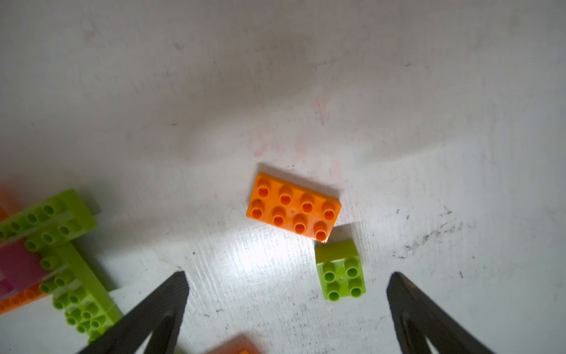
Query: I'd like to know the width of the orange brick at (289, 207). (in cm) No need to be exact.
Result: Something like 3 cm.
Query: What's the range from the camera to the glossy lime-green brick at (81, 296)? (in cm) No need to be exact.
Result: About 16 cm from the camera.
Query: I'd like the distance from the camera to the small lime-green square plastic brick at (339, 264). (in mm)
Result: Around 148 mm.
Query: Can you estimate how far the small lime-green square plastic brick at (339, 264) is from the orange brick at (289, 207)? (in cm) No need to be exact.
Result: I'd say 5 cm.
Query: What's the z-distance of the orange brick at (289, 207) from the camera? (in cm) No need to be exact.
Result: 15 cm or so.
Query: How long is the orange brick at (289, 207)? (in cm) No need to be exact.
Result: Roughly 7 cm.
